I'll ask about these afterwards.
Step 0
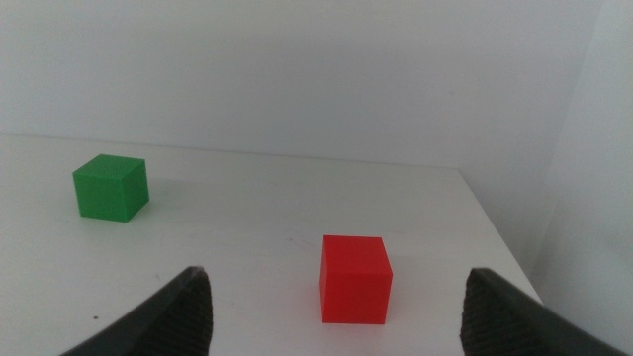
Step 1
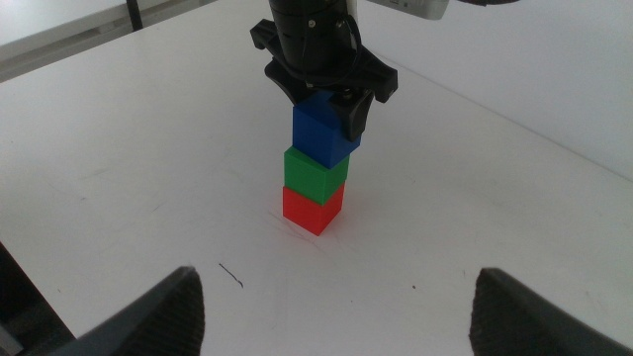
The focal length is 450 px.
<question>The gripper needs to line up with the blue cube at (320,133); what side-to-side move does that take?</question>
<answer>Left by 4 mm</answer>
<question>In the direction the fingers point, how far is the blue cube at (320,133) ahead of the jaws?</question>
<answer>296 mm</answer>
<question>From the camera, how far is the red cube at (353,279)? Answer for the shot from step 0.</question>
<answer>342 mm</answer>
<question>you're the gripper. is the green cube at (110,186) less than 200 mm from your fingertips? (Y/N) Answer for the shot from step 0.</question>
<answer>N</answer>
